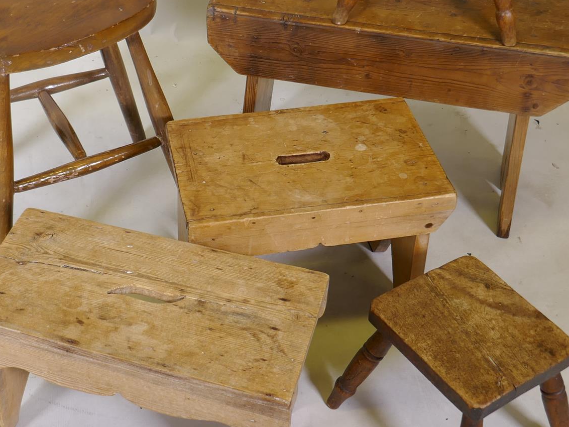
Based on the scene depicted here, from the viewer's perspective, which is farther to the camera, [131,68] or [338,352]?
[131,68]

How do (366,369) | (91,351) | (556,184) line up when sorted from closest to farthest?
(91,351)
(366,369)
(556,184)

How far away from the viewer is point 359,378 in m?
1.87

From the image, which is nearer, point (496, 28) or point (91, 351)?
point (91, 351)

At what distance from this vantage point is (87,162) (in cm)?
217

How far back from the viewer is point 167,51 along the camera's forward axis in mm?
3095

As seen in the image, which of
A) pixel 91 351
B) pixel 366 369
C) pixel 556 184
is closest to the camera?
pixel 91 351

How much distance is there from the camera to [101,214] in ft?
7.86

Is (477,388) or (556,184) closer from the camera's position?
(477,388)

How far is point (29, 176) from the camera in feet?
7.56

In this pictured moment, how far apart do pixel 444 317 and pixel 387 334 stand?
12cm

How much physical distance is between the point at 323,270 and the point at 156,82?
2.19 feet

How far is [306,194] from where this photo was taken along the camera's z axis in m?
1.89

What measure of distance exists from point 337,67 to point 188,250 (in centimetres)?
75

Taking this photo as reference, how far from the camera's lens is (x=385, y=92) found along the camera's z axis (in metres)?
2.30

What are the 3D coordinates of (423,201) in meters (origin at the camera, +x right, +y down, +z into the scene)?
(0.30, -0.03, 1.90)

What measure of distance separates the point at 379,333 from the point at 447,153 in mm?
1080

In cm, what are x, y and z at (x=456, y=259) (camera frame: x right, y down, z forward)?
(36, 10, 184)

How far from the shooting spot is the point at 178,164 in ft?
6.40

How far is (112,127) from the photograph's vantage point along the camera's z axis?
8.94 feet

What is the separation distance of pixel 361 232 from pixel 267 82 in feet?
2.27

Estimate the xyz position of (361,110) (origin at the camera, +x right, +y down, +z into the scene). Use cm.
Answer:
(19, -26, 215)

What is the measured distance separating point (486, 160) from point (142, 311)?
1.42 m
